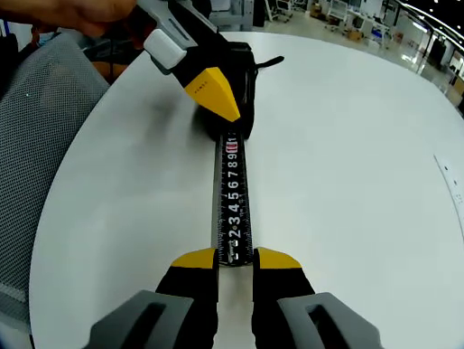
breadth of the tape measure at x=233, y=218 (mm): 21
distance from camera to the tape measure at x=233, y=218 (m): 0.123
